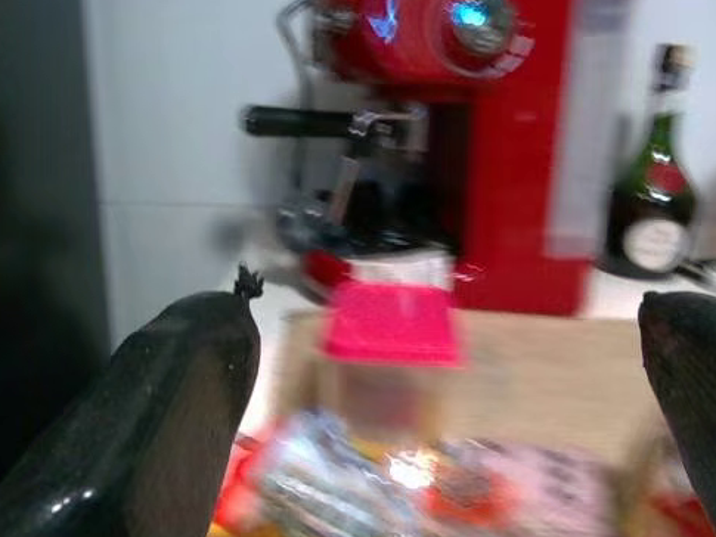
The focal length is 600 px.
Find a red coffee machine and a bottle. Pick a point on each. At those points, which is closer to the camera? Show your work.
Red coffee machine: at (487, 58), depth ~ 44.0 cm
Bottle: at (648, 242), depth ~ 60.7 cm
Comparison: 44.0 < 60.7
Answer: red coffee machine
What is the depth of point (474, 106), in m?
0.46
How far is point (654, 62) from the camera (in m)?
0.66
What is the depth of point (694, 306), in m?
0.09
